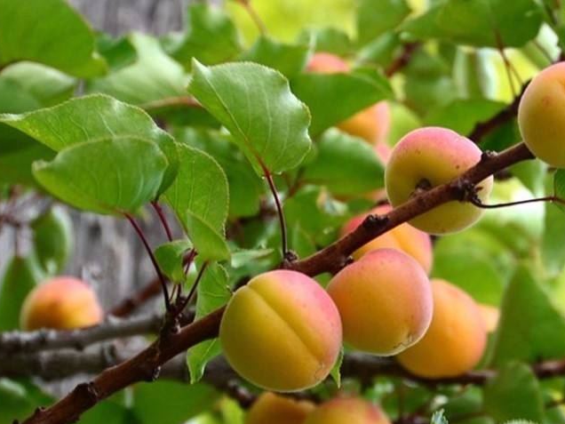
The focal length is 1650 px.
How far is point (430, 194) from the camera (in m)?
0.606
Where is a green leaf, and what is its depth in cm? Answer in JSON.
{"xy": [92, 125], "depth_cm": 60.2}
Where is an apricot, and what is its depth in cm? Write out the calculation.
Pixel: (282, 332)
Opposite edges: (234, 294), (330, 369)
Span in the image = √((330 - 234)² + (369 - 294)²) = 122 px
Real span ≈ 4.3 cm
Distance = focal length × real span / span in the image = 1650 × 4.3 / 122 = 58.2 cm
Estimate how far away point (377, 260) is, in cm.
61.0
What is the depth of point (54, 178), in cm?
56.8
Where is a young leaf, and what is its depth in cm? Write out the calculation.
Pixel: (106, 174)
Opposite edges: (36, 180), (166, 169)
Span in the image = √((166 - 36)² + (180 - 169)²) = 130 px
Real span ≈ 4.5 cm
Distance = focal length × real span / span in the image = 1650 × 4.5 / 130 = 57.1 cm
